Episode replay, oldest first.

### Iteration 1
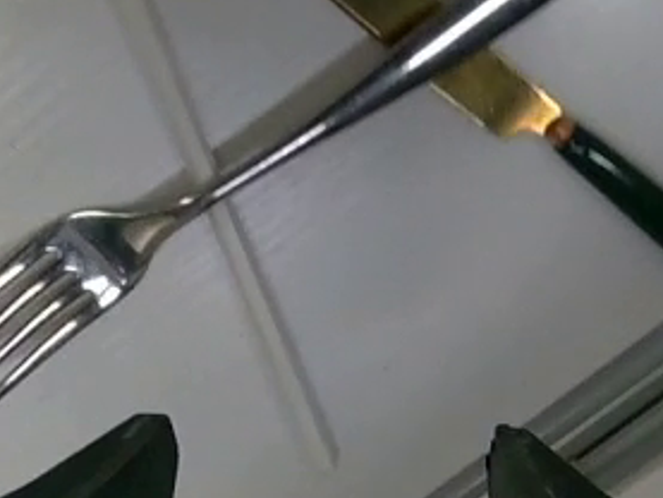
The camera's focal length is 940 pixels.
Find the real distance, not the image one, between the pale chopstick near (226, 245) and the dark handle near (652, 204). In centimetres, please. 11.7
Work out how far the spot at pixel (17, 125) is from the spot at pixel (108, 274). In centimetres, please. 4.2

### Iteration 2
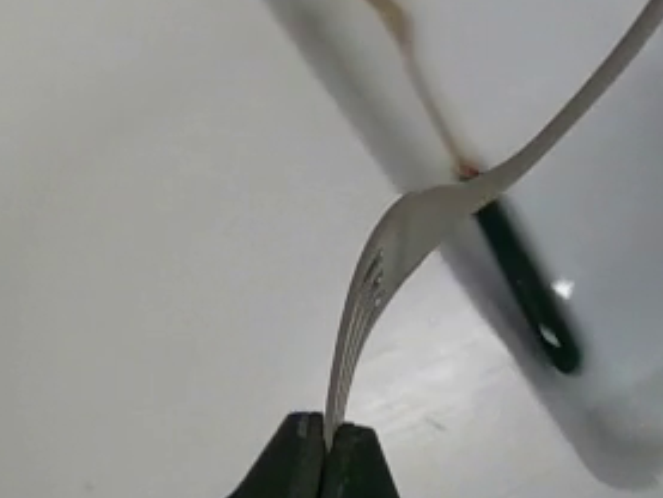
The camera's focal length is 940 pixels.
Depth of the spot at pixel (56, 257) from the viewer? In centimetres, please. 42.6

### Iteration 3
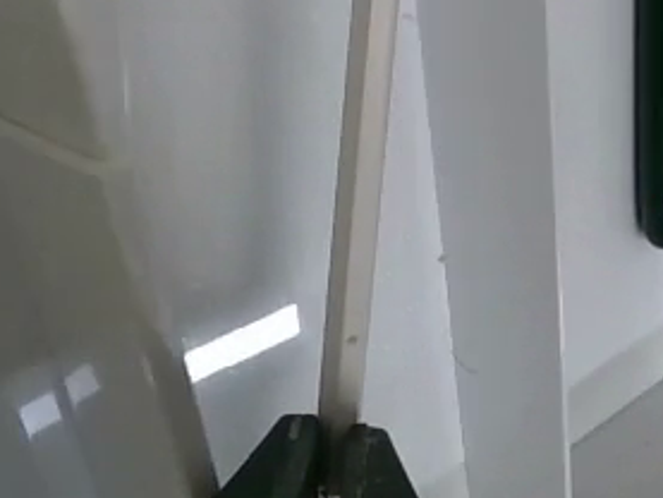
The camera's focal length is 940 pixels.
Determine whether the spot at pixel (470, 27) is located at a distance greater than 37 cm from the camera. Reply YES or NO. NO

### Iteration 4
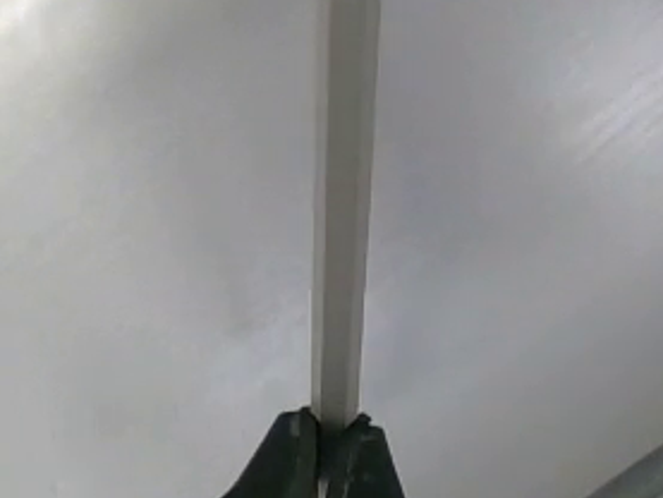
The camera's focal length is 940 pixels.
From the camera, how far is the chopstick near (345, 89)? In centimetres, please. 23.2

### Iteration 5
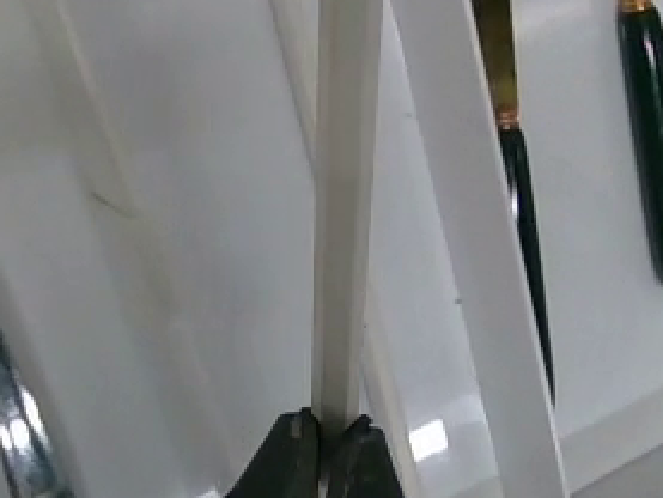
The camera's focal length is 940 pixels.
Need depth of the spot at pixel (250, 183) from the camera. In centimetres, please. 21.6
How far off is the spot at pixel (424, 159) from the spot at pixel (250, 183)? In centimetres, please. 4.6
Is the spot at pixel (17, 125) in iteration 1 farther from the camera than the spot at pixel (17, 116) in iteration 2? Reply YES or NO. NO
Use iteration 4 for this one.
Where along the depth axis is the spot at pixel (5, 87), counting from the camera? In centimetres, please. 21.9
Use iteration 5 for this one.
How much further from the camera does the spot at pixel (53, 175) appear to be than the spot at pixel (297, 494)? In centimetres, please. 9.4
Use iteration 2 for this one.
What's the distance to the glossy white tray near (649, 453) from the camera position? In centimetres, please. 34.4
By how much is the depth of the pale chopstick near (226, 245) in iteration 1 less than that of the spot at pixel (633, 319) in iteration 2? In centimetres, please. 10.0
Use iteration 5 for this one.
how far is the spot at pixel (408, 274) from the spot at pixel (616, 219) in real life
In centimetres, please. 6.6
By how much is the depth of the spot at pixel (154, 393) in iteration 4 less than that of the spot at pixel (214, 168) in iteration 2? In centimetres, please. 14.6
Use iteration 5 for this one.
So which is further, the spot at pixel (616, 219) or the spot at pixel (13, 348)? spot at pixel (616, 219)
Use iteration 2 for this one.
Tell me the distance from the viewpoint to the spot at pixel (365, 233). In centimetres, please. 37.5
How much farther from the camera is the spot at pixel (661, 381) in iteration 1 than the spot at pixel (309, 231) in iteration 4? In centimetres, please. 6.0
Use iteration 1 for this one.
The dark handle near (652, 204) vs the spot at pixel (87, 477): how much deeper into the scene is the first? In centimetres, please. 14.6
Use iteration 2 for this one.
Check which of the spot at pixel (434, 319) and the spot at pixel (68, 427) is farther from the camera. spot at pixel (68, 427)
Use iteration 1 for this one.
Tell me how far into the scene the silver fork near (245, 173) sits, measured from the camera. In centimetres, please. 23.2
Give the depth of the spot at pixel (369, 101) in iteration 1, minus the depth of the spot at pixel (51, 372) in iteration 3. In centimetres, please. 7.8
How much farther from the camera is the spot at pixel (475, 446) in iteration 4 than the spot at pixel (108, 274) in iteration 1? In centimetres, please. 3.8
